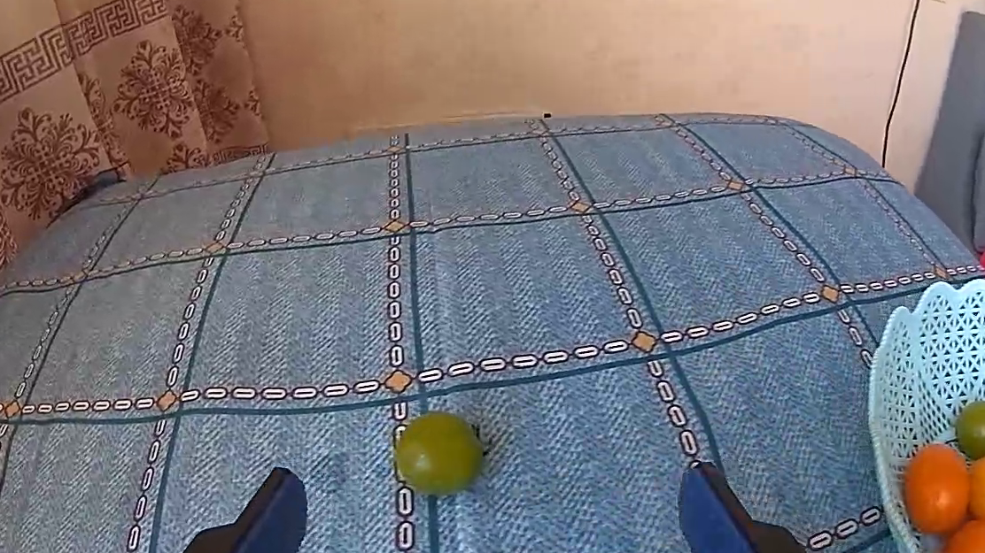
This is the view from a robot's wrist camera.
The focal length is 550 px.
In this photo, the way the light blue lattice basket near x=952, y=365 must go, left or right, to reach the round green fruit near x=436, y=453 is left.
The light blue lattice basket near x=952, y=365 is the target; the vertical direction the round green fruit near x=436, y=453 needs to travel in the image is up.
